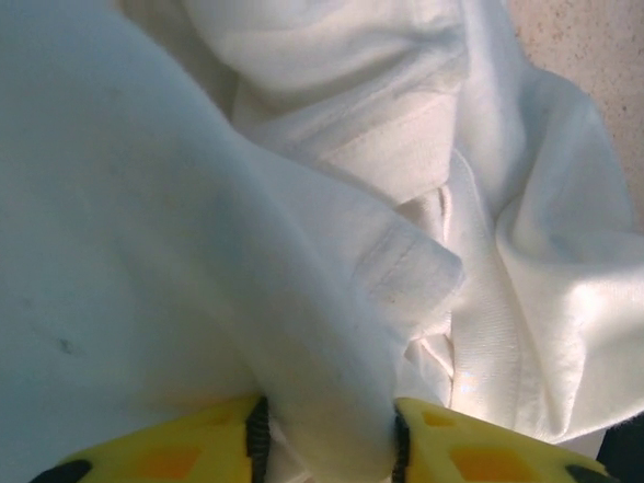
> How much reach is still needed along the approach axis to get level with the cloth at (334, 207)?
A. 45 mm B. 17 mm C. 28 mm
B.
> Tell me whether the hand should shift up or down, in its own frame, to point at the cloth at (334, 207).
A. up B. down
A.
